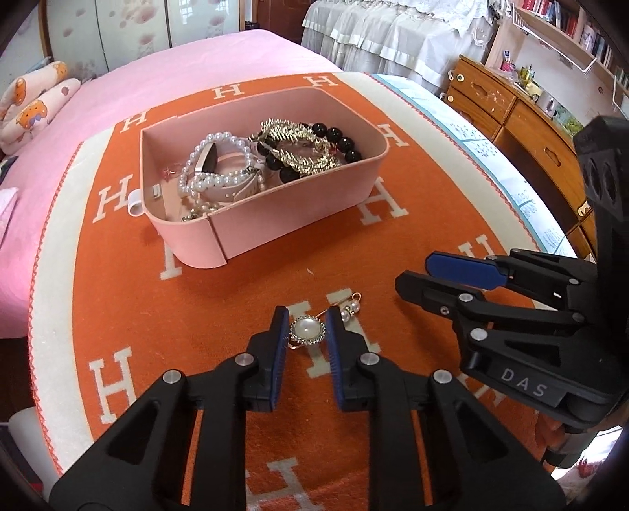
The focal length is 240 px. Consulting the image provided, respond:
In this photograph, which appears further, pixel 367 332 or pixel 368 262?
pixel 368 262

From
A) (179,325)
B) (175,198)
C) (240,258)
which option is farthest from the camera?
(175,198)

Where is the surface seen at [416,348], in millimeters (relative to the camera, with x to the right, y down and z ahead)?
(66, 62, 129)

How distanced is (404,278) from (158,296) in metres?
0.15

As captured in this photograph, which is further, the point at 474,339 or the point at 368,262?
the point at 368,262

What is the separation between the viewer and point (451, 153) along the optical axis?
245 millimetres

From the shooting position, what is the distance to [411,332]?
0.14 meters

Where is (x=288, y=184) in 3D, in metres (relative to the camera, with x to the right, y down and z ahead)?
(-0.011, -0.033, 0.125)

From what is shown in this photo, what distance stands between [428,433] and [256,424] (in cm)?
8.9

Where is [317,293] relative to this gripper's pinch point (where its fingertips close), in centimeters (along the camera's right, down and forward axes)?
(0.6, -0.7, 1.4)

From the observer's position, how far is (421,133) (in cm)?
26.0

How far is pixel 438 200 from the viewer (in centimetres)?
19.8

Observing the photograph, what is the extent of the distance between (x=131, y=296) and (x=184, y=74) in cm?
94.2

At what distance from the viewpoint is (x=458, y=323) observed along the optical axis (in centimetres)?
8.7

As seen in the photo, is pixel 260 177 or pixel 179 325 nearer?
pixel 179 325

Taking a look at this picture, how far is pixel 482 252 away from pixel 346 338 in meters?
0.16

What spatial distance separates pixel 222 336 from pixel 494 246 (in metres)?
0.23

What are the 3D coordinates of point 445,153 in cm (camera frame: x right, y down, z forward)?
(16.4, -11.2, 24.2)

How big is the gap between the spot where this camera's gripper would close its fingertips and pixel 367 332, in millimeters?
38

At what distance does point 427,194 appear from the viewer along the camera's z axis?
0.20 m

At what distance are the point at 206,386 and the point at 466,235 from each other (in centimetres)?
21.4

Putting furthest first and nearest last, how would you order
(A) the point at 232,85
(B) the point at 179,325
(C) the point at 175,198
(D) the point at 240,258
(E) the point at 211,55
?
(E) the point at 211,55, (A) the point at 232,85, (C) the point at 175,198, (D) the point at 240,258, (B) the point at 179,325

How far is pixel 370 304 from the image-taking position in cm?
14.3

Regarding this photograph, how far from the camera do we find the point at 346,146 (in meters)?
0.20

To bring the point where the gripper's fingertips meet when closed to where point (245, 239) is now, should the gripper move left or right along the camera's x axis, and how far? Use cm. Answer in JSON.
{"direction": "left", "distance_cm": 3.8}

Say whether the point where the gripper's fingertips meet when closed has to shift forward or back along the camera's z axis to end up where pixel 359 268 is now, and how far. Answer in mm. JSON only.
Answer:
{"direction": "forward", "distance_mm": 25}

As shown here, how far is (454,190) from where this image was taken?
209 millimetres
